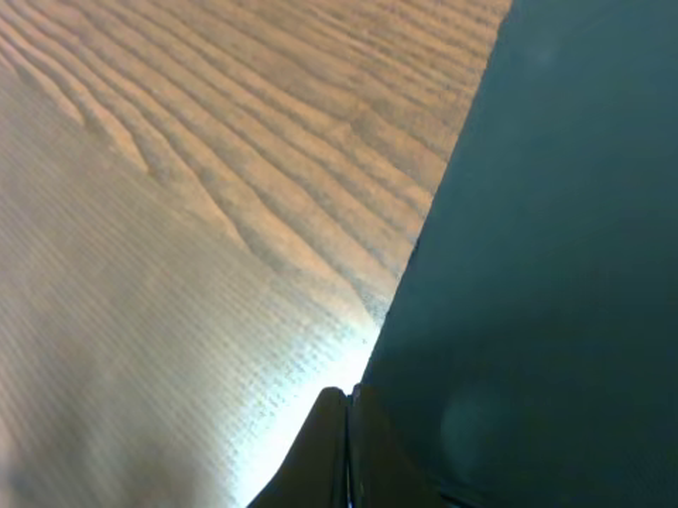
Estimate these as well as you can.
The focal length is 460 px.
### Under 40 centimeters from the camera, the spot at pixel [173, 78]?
yep

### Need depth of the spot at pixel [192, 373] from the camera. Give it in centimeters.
approximately 21.5 centimeters

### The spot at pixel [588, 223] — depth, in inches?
approximately 5.8 inches

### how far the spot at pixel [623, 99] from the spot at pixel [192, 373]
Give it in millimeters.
approximately 204 millimeters

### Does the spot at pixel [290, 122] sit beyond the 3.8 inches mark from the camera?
yep

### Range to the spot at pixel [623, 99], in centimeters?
approximately 14.5 centimeters

